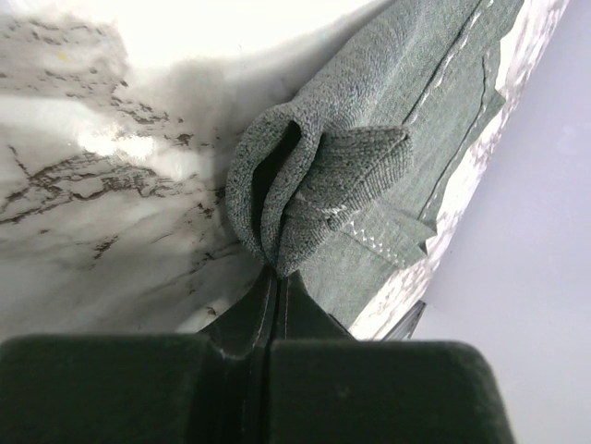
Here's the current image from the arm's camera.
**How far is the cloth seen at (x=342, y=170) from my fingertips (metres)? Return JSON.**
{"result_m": 0.055}

